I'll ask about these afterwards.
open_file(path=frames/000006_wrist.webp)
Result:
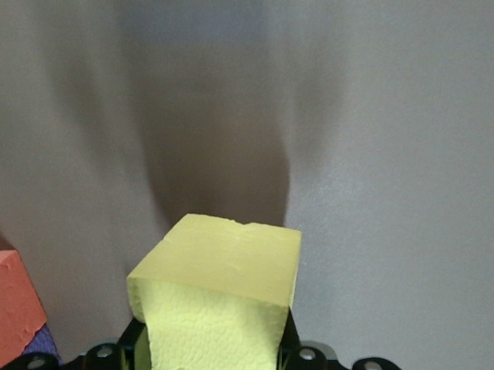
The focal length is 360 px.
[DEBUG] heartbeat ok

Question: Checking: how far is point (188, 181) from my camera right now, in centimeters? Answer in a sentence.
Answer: From where the picture was taken, point (188, 181) is about 20.0 cm away.

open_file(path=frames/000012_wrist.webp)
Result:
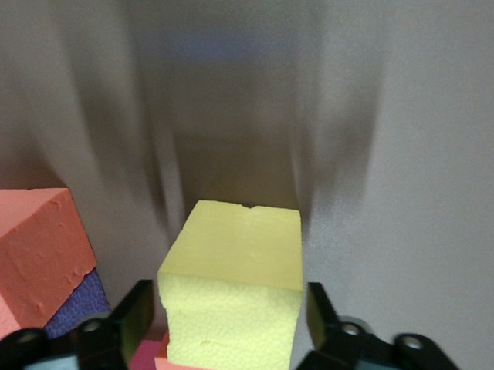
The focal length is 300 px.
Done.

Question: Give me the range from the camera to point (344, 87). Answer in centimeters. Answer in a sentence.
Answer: The depth at point (344, 87) is 13.8 cm.

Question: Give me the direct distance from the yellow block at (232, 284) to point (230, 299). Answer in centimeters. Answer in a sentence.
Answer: The distance of the yellow block at (232, 284) from point (230, 299) is about 0.8 cm.

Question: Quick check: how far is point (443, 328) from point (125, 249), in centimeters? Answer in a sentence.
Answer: The segment joining point (443, 328) and point (125, 249) has a length of 21.8 cm.

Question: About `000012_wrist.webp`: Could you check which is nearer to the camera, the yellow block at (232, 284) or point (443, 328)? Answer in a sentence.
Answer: Of the yellow block at (232, 284) and point (443, 328), the camera is closer to the yellow block at (232, 284).

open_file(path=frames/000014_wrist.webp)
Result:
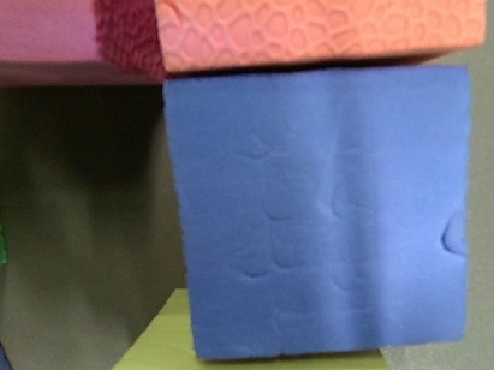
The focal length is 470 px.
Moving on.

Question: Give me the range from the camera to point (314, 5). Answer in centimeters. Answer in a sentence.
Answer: The distance between the camera and point (314, 5) comes out to 8.5 cm.

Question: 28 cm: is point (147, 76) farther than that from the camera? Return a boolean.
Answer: false

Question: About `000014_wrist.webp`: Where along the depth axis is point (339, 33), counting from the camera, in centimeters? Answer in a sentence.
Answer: From where the picture was taken, point (339, 33) is about 8.5 cm away.

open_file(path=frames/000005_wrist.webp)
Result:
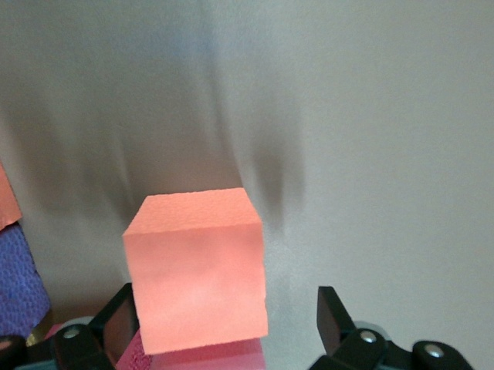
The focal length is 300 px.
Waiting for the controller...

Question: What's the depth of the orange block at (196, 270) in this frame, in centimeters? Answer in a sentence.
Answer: The range from the camera to the orange block at (196, 270) is 11.9 cm.

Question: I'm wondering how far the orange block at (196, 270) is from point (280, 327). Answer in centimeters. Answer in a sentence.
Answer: Taking depth into account, point (280, 327) and the orange block at (196, 270) are 12.8 cm apart.

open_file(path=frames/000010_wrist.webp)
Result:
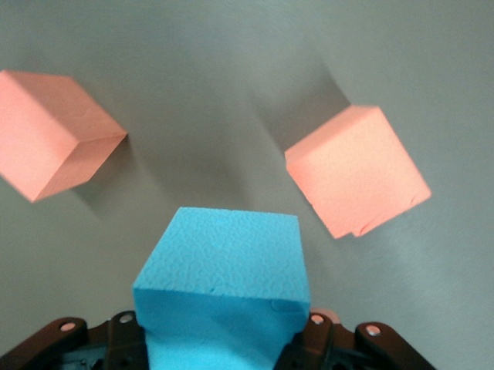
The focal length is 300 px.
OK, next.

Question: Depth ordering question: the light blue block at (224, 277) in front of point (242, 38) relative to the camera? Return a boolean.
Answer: true

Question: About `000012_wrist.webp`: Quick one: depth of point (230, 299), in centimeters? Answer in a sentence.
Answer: Point (230, 299) sits 11.8 cm from the camera.

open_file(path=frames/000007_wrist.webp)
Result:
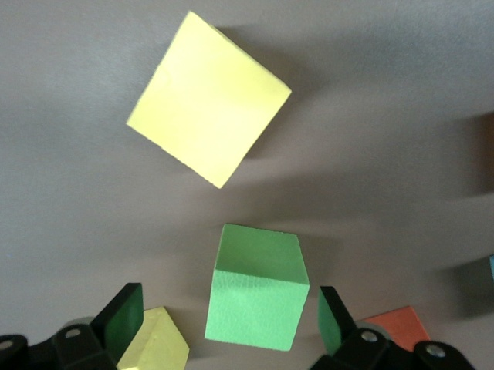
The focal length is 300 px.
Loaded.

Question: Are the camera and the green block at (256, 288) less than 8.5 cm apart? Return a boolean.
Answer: false

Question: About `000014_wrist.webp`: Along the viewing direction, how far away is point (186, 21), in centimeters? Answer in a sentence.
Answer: The camera sees point (186, 21) at a depth of 8.7 cm.

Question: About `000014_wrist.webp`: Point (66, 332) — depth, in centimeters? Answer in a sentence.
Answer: The z-distance from the camera to point (66, 332) is 16.3 cm.

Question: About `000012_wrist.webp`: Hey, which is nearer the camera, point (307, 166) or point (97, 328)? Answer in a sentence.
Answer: In the comparison between point (307, 166) and point (97, 328), the closer to the camera is point (97, 328).

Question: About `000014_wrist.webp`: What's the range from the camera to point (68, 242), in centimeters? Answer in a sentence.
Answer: Judging by eye, point (68, 242) is 15.9 cm from the camera.

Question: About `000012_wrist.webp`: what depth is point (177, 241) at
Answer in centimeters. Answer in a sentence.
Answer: From where the picture was taken, point (177, 241) is about 13.5 cm away.

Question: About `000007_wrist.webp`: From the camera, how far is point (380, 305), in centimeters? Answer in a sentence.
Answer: The range from the camera to point (380, 305) is 26.2 cm.

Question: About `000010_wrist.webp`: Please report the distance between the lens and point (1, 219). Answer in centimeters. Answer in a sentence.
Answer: The depth of point (1, 219) is 28.1 cm.

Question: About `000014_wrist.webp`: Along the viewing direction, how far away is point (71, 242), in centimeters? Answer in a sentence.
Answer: From the lens, point (71, 242) is about 15.8 cm away.

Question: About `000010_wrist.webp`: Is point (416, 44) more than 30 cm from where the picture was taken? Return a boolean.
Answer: false

